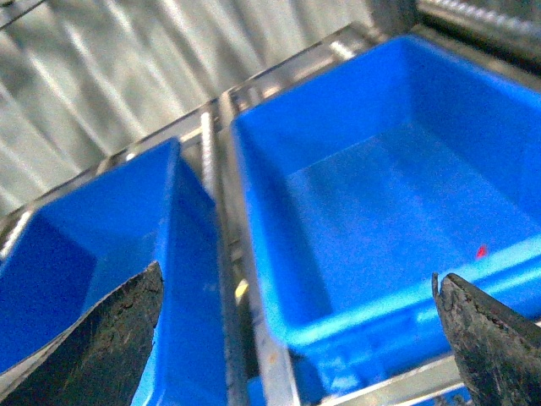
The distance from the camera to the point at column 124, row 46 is 1073 millimeters.
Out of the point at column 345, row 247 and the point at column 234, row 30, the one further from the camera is the point at column 234, row 30.
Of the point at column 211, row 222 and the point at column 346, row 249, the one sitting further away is the point at column 211, row 222.
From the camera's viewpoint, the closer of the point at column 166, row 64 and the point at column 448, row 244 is the point at column 448, row 244.
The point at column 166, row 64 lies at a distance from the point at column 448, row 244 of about 1035 millimeters.
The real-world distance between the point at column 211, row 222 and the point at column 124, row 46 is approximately 777 millimeters.
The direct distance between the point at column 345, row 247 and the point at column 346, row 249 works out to 6 millimeters.
